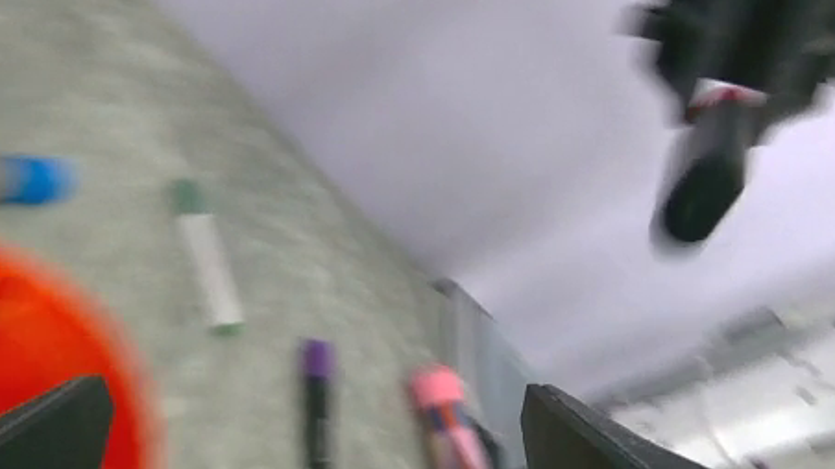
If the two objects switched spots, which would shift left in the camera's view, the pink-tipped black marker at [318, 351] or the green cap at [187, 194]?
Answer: the pink-tipped black marker
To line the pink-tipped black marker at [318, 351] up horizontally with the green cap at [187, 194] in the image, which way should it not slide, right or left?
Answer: right
